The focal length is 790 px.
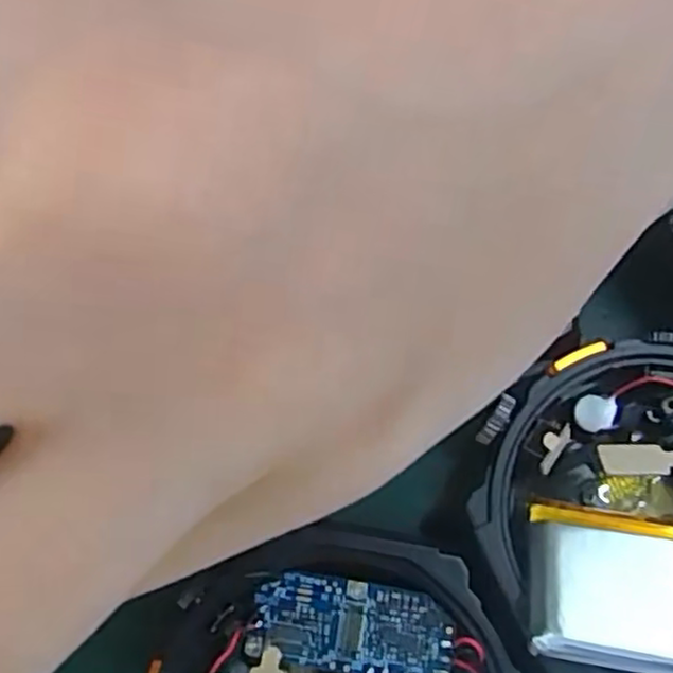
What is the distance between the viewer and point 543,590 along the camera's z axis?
0.332ft

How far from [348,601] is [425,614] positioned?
11 millimetres

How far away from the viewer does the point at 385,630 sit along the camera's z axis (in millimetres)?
103

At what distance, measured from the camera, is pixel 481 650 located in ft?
0.333

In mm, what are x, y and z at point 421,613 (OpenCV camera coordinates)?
(11, 38, 104)

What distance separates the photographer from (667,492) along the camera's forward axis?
116mm

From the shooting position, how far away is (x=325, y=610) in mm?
104

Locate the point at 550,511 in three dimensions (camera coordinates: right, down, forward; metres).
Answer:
(0.030, 0.025, 0.111)

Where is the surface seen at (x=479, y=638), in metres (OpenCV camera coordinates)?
(0.019, 0.040, 0.101)

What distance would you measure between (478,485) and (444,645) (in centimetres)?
2.2

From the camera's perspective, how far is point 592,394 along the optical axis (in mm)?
118

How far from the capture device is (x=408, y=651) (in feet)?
0.338

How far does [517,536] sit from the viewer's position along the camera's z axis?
4.19 inches

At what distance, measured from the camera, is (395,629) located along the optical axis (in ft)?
0.339
